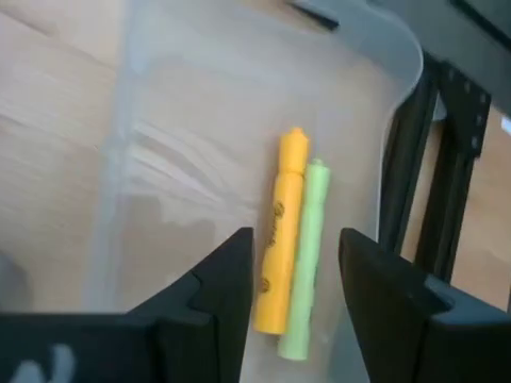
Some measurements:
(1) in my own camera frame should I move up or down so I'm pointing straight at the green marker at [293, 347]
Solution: down
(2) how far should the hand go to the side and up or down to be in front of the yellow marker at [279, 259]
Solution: left by 0.003 m, then down by 0.051 m
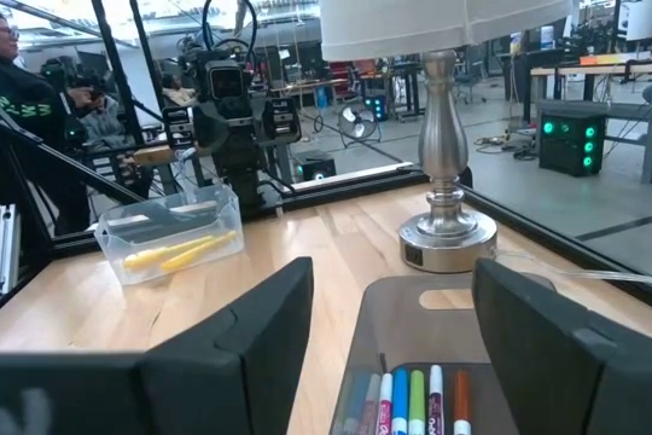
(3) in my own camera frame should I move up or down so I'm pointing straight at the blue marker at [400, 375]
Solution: down
